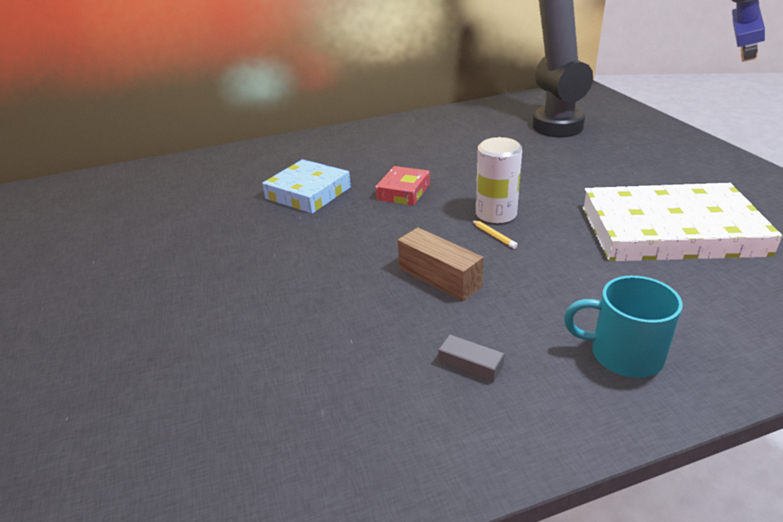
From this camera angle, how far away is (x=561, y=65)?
110.1 centimetres

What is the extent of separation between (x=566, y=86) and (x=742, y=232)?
0.46 metres

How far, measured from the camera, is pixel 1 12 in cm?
99.3

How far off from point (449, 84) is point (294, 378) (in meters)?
0.91

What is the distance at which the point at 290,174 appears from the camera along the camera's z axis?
3.354 feet

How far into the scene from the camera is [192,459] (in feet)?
1.88

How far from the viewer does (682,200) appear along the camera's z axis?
86.7 centimetres

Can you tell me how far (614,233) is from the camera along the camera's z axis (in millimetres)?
803

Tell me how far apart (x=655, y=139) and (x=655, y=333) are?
0.68 metres

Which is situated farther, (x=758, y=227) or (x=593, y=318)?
(x=758, y=227)

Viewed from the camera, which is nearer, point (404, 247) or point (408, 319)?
point (408, 319)

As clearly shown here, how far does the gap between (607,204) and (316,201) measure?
469 millimetres

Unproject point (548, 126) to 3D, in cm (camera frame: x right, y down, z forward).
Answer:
(32.0, -27.4, 116.1)

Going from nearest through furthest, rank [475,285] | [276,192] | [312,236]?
1. [475,285]
2. [312,236]
3. [276,192]

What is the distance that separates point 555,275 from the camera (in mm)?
788

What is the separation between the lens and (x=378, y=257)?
0.85 metres

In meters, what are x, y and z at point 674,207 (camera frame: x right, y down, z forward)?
(0.424, -0.080, 0.851)
